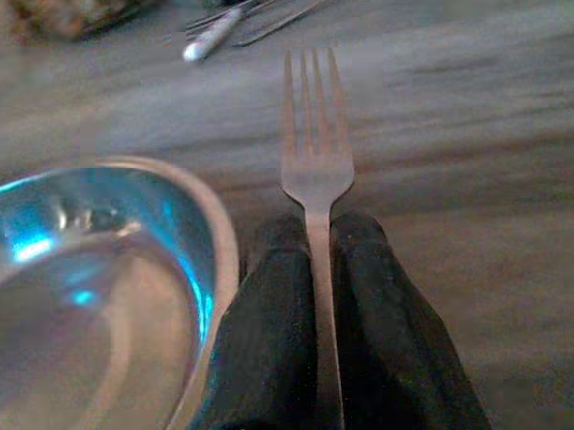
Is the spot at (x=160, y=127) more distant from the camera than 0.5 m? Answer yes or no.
No

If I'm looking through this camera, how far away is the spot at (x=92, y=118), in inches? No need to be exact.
10 in

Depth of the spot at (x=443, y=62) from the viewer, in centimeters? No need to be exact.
19 cm

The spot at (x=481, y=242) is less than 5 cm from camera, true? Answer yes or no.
No

